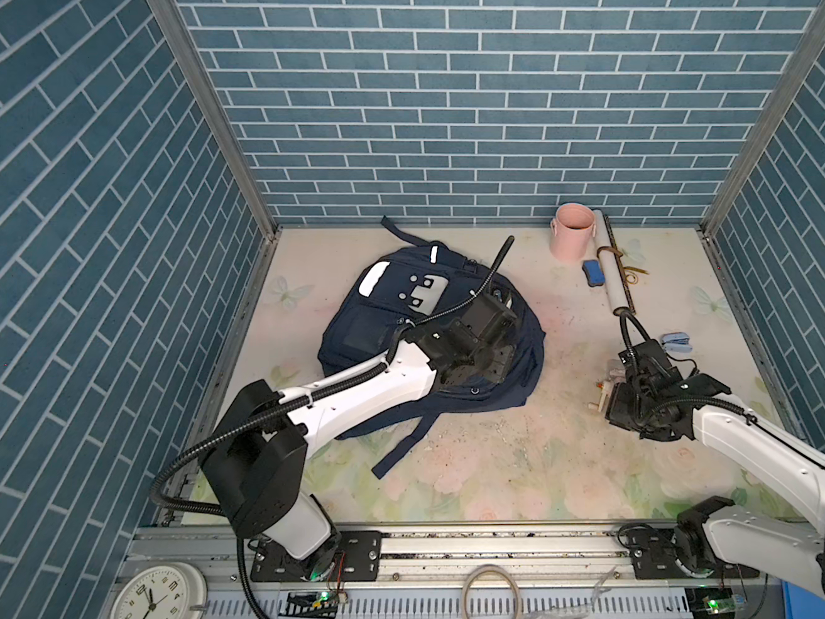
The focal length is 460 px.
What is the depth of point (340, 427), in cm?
49.6
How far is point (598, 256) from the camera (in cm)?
116.3
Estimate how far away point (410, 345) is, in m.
0.58
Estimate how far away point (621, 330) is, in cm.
71.8
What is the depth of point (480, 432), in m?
0.89
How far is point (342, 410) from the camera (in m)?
0.48
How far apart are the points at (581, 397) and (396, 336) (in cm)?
50.5
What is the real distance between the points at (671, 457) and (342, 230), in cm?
94.7
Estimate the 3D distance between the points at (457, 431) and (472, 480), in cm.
9.2
